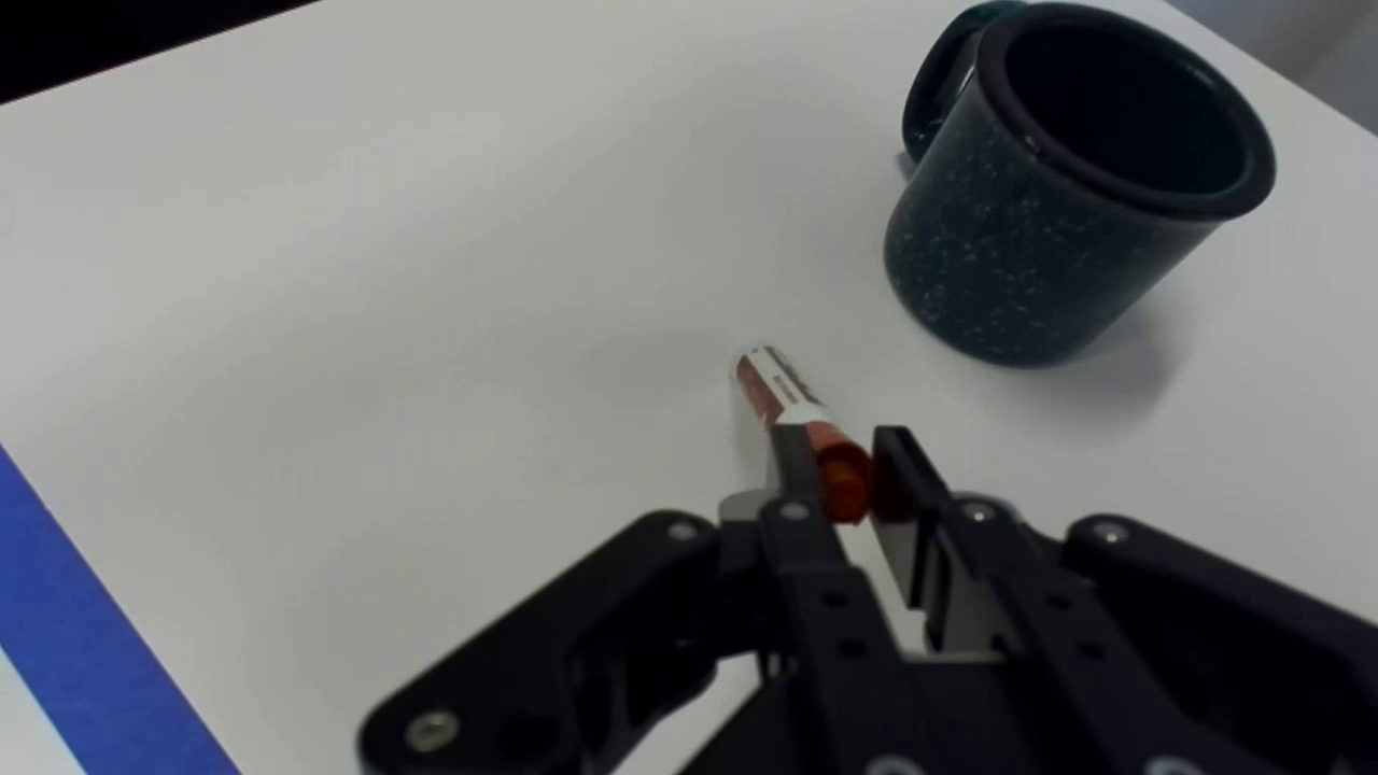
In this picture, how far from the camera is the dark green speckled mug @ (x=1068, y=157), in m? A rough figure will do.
0.23
